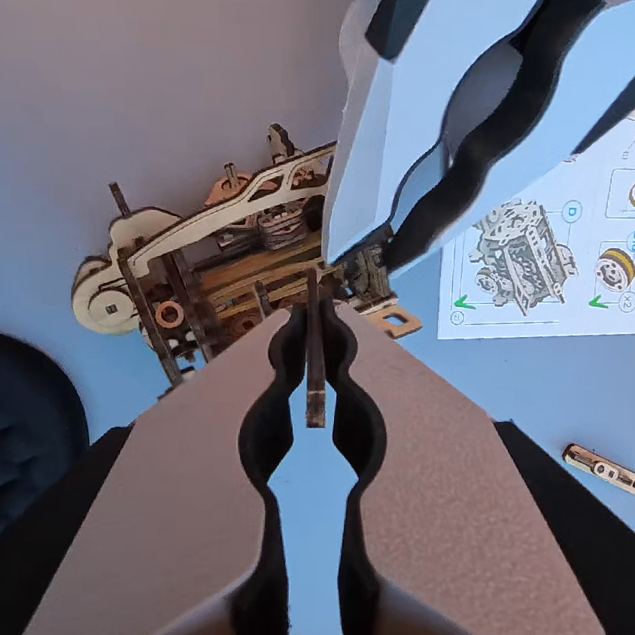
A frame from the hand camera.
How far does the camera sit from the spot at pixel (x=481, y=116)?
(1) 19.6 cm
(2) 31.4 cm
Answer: 1
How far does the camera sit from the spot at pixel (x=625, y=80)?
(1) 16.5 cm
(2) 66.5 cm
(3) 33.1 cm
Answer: 1
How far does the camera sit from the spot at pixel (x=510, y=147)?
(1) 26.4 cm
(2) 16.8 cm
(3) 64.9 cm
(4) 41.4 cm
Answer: 2
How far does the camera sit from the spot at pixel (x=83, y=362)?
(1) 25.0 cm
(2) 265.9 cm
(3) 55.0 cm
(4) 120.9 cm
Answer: 1
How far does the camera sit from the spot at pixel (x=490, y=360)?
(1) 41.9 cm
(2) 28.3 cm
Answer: 2
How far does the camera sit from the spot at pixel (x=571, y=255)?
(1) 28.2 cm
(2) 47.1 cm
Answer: 1
